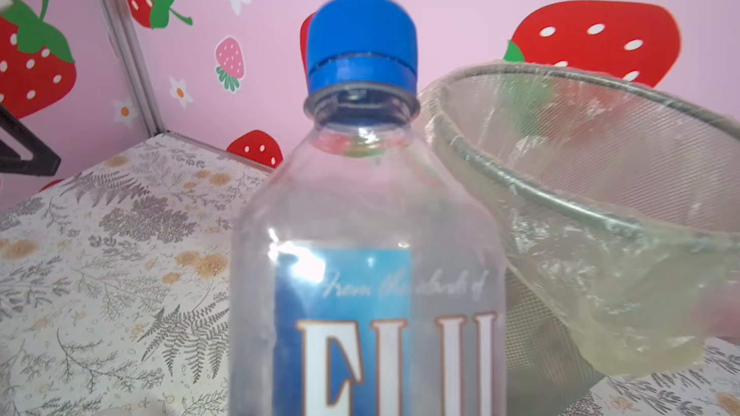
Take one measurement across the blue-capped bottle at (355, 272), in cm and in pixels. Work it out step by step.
Real size ≈ 5.7 cm
Edges: (231, 272), (502, 274)
Size in pixels = √((502 − 231)² + (274 − 272)²) = 271 px
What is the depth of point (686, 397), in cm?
42.0
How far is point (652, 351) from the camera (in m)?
0.224
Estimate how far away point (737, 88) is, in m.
0.374
